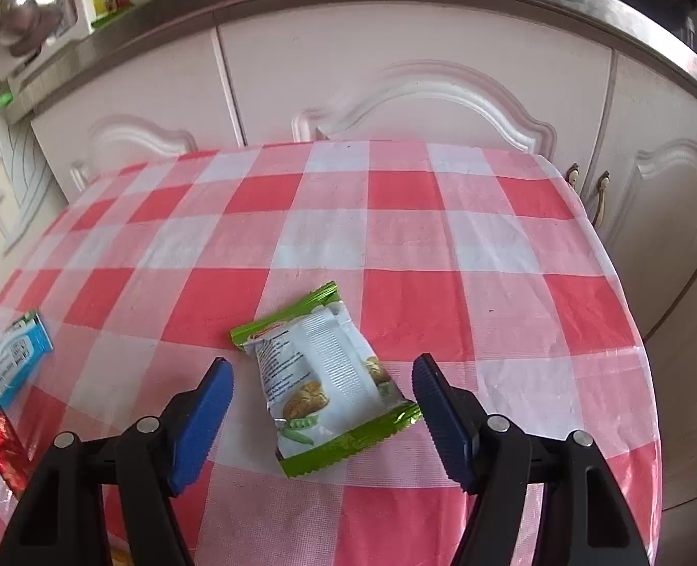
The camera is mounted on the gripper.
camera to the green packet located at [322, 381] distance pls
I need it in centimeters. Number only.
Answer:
10.8
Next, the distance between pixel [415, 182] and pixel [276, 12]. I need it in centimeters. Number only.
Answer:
20.5
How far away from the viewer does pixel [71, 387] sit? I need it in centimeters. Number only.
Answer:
12.9
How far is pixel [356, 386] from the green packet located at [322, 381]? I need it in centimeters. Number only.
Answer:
1.3
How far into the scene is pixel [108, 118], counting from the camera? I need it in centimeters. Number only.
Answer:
28.0
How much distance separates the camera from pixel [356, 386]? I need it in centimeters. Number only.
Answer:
10.8
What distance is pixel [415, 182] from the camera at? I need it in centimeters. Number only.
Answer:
23.3
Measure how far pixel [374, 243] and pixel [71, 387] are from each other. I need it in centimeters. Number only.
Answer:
21.3
